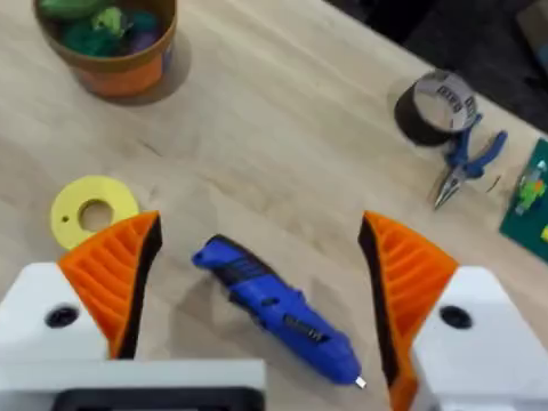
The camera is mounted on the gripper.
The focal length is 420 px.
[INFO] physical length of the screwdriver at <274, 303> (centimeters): 20.2
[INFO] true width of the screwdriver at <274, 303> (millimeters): 52
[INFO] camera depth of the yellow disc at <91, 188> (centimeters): 44.6
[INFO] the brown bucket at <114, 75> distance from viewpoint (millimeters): 424
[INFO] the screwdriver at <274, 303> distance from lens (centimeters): 42.1
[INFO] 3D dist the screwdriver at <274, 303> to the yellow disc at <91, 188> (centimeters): 22.7
